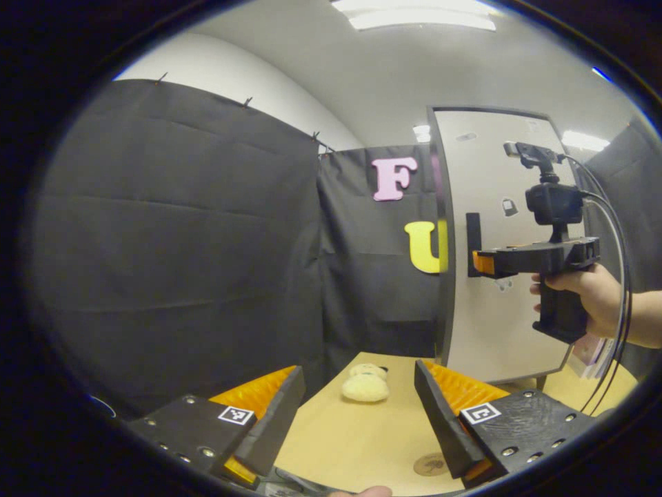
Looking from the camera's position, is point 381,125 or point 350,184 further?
point 381,125

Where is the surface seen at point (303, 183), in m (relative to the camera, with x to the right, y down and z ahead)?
(-0.170, -0.443, 1.267)

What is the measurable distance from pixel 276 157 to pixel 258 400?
124.1cm

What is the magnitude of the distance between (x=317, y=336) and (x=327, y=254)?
56.9 centimetres

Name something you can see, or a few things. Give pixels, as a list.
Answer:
- cream plush toy (365, 383)
- wooden tabletop (368, 428)
- round coaster (429, 464)

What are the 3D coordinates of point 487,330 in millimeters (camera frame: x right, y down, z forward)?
(388, 237, 414)

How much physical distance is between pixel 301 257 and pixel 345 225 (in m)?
0.395

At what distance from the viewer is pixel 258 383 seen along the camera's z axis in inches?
4.32

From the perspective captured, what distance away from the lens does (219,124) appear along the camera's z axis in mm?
791

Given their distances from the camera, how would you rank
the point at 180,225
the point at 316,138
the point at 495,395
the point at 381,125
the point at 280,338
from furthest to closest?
1. the point at 381,125
2. the point at 316,138
3. the point at 280,338
4. the point at 180,225
5. the point at 495,395

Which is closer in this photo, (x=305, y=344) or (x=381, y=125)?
(x=305, y=344)

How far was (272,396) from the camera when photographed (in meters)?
0.100

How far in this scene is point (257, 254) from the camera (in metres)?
0.974

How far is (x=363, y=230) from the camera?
1.378 metres

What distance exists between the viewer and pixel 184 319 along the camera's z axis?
660 mm

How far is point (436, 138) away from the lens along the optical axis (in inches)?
18.38

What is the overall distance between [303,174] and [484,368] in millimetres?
1369

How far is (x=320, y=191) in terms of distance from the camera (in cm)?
144.5
